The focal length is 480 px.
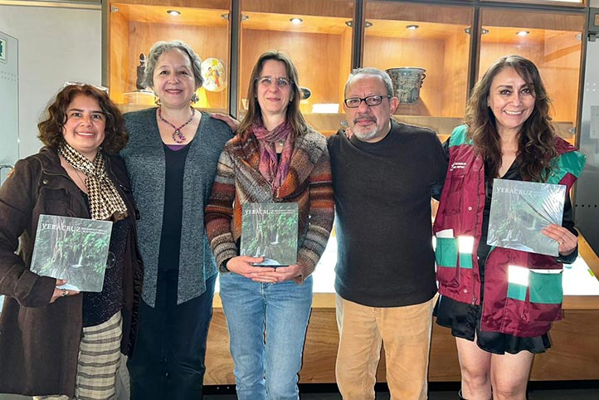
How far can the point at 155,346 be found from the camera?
178cm

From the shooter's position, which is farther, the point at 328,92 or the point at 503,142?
the point at 328,92

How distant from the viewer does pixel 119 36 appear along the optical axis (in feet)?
8.57

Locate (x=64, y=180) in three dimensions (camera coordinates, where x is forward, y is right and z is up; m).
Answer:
(1.49, -0.73, 0.06)

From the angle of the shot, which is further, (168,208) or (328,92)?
(328,92)

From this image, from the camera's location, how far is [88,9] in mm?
3076

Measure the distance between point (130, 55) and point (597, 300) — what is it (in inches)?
113

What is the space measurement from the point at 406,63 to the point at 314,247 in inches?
71.5

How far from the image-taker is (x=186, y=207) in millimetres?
1723

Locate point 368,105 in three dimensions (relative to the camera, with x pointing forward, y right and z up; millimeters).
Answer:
(1755, 254, 345)

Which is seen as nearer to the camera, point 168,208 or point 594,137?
point 168,208

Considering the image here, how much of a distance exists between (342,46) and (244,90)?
26.7 inches

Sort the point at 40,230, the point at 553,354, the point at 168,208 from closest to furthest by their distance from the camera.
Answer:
the point at 40,230 → the point at 168,208 → the point at 553,354

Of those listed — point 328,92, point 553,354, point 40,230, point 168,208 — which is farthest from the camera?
point 328,92

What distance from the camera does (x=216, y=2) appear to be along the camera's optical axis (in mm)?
2582

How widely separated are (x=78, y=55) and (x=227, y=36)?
1138mm

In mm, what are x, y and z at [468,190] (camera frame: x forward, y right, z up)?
(1643, 579, 33)

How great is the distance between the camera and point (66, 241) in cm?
145

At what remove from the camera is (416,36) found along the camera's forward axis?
2.96 m

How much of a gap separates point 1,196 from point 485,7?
259 cm

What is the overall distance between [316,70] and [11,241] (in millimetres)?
2049

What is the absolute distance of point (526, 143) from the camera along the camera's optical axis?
5.23 feet

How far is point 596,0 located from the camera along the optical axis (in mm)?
2797
